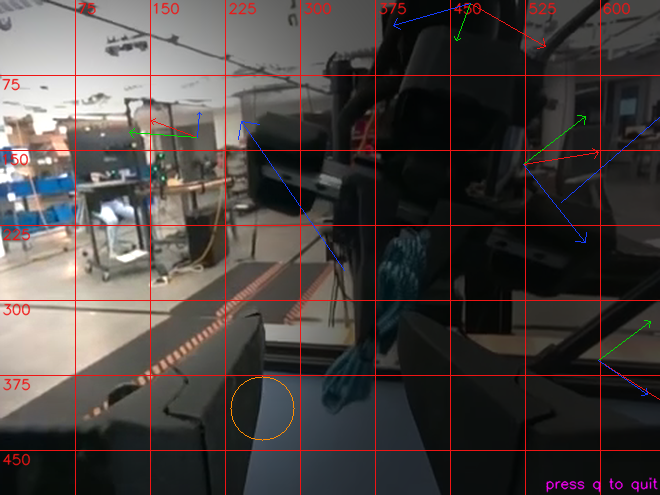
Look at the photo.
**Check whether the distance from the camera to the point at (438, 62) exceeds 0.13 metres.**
Yes.

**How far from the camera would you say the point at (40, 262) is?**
From the lens, the point at (40, 262) is about 5.07 metres away.

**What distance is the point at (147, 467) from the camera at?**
Along the camera's viewing axis, the point at (147, 467) is 0.04 metres out.

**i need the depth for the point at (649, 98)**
In this image, the depth of the point at (649, 98) is roughly 4.81 metres.

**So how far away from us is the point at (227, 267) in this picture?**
Seen from the camera, the point at (227, 267) lies at a depth of 4.58 metres.

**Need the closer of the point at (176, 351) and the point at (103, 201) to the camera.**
Of the point at (103, 201) and the point at (176, 351), the one nearer the lens is the point at (176, 351).

